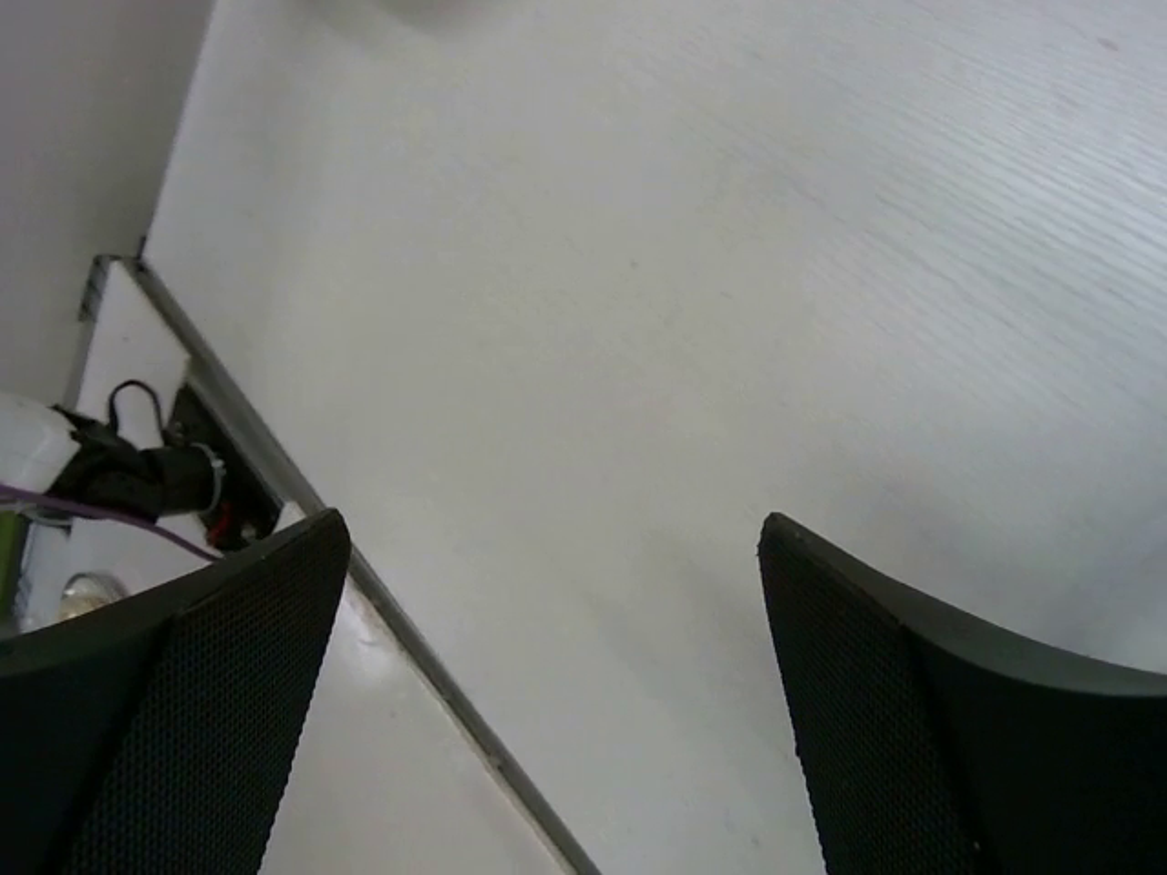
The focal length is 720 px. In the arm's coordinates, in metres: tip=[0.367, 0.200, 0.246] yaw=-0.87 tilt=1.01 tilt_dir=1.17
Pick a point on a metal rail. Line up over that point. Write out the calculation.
Metal rail: at (392, 611)
Where the gripper would land: (857, 474)
Offset right in the picture: about -0.336 m
Offset up in the picture: about -0.118 m
Picture right, in the arm's axes = (cos(yaw), sin(yaw)) = (cos(-0.87), sin(-0.87)) = (0.645, -0.764)
Picture up, in the arm's axes = (-sin(yaw), cos(yaw)) = (0.764, 0.645)
Move = offset right * picture right + offset up * picture up = -0.336 * (0.645, -0.764) + (-0.118) * (0.764, 0.645) = (-0.307, 0.181) m
Target = tip + move = (0.367, 0.200) + (-0.307, 0.181) = (0.060, 0.381) m
Length of the move = sqrt((-0.307)^2 + 0.181^2) = 0.356 m
Lined up before moving (within 0.02 m)? 0.356 >= 0.02, so no
